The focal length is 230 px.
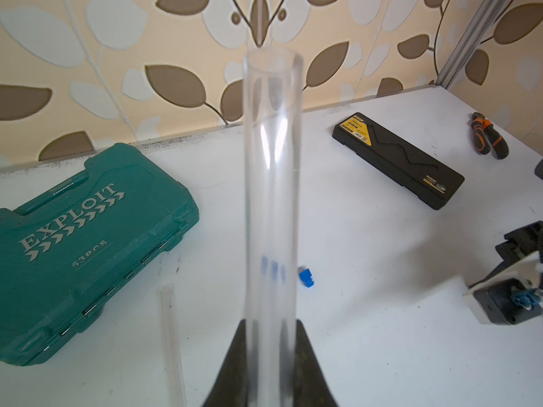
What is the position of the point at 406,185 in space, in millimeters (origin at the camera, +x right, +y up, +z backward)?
(252, 31, -424)

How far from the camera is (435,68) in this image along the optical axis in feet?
2.192

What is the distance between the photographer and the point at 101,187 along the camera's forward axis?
32.3 cm

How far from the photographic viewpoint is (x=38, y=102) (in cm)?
37.4

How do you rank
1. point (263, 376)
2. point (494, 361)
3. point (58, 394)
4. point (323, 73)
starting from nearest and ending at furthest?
point (263, 376), point (58, 394), point (494, 361), point (323, 73)

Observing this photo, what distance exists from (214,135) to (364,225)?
1.113ft

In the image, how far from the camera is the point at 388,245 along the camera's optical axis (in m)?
0.356

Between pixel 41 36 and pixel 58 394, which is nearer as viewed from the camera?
pixel 58 394

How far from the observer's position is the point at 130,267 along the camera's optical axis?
0.279m

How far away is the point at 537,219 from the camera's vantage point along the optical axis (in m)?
0.403

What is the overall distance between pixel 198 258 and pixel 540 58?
0.851 m

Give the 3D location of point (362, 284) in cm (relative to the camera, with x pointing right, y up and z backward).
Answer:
(12.8, -10.6, -31.9)

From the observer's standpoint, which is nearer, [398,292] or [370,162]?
[398,292]

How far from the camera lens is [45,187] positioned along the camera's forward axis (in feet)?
1.267

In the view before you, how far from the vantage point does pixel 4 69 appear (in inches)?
13.12

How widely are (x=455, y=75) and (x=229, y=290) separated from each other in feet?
2.820

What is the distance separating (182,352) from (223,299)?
6.8 centimetres
